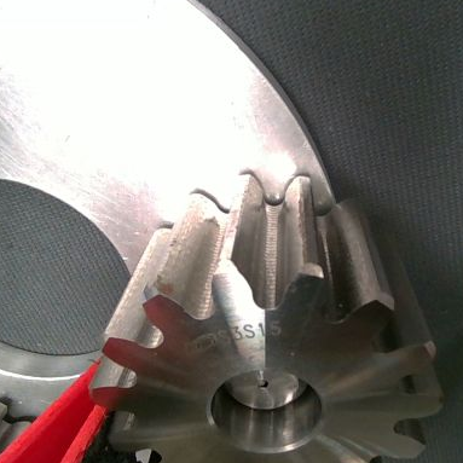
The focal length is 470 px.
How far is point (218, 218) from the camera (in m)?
0.082
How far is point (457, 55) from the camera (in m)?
0.077
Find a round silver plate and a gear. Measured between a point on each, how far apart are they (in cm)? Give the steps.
Round silver plate: at (61, 71), depth ≈ 7.4 cm
Gear: at (252, 370), depth ≈ 6.6 cm
Difference in the image plane ≈ 5.5 cm
Depth difference = 7.4 - 6.6 = 0.8 cm
Straight-line distance = √(difference in the image plane² + depth difference²) = √(5.5² + 0.8²) = 5.6 cm
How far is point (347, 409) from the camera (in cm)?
7.0
